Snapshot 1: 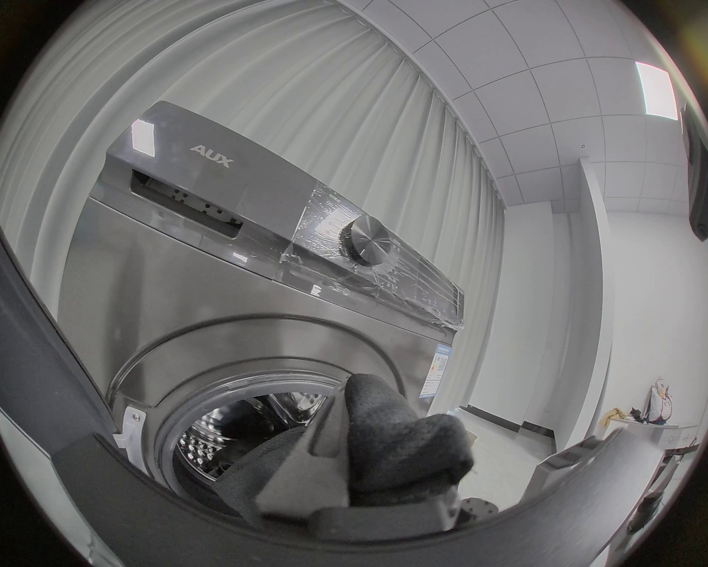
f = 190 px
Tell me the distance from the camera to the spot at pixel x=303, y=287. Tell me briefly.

189 millimeters, roughly.

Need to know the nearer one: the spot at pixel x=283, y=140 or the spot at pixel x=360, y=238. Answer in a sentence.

The spot at pixel x=360, y=238 is closer.

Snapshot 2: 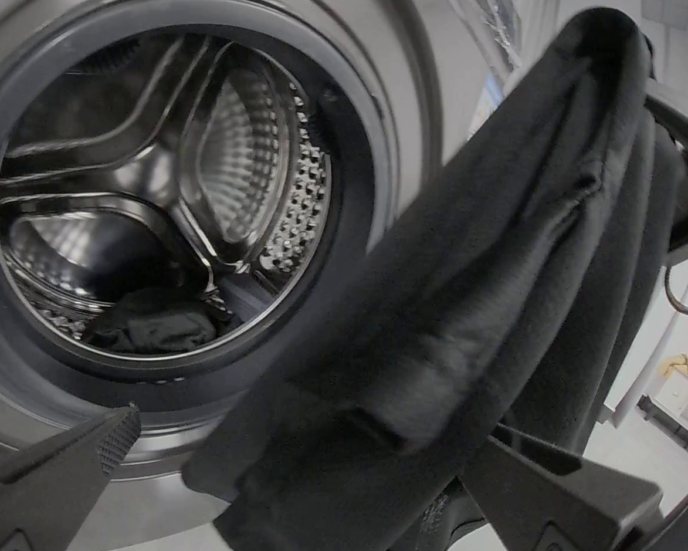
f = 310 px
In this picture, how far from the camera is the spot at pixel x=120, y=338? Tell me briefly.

About 257 millimeters.

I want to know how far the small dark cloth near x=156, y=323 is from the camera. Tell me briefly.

Roughly 286 millimeters.

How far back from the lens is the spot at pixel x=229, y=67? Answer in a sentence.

I'd say 365 millimeters.

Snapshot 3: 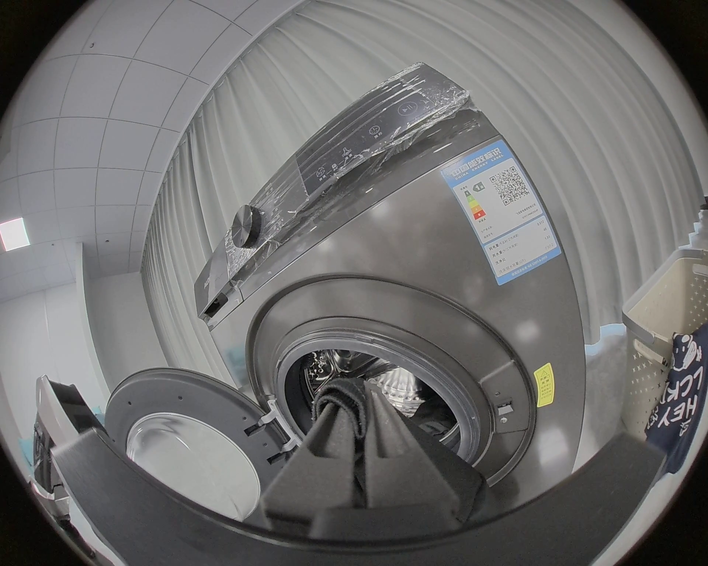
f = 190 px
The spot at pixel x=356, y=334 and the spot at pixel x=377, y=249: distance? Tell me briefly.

roughly 97 millimeters

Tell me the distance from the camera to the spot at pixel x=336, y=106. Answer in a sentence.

It's about 671 millimeters away.

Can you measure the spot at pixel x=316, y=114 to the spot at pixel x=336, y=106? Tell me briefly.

Somewhere around 106 millimeters.

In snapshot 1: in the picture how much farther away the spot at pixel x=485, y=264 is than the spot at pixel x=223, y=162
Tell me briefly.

Estimated 1636 millimeters.

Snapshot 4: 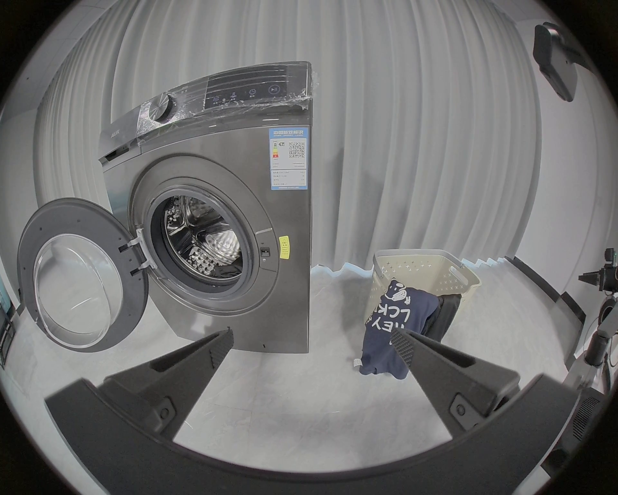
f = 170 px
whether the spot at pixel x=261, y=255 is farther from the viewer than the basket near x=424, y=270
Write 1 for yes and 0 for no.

0

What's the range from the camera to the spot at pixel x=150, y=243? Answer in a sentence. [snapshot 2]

I'd estimate 407 millimeters.

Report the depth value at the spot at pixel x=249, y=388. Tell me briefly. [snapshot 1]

Approximately 166 millimeters.

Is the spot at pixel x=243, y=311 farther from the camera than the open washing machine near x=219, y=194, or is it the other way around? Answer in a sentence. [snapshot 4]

The spot at pixel x=243, y=311 is farther.

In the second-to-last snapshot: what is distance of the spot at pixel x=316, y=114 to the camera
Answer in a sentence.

The depth is 710 millimeters.

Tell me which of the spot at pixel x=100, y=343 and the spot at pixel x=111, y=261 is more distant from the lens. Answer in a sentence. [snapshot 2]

The spot at pixel x=111, y=261 is the farther one.

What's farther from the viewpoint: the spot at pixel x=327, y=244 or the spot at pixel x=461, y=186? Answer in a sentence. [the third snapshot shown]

My answer is the spot at pixel x=327, y=244.

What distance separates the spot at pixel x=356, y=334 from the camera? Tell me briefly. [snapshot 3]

Close to 209 millimeters.

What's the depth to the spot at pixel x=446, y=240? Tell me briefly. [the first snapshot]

1273 millimeters, roughly.

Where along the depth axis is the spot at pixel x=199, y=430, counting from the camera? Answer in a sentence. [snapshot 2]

I'd say 245 millimeters.

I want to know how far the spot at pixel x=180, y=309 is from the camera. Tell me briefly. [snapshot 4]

About 473 millimeters from the camera.

